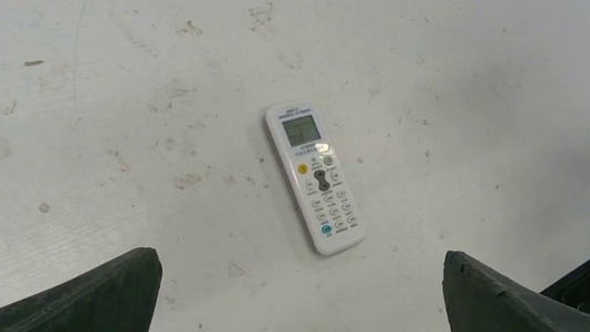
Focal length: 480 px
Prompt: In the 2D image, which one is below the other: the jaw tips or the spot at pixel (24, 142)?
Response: In the 2D image, the jaw tips are below the spot at pixel (24, 142).

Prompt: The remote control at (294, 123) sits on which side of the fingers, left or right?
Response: It's left for the remote control at (294, 123).

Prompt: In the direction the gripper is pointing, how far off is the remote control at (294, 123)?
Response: 226 mm along the approach axis.

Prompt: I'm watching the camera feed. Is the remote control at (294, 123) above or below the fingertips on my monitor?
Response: In the image, the remote control at (294, 123) is above the fingertips.

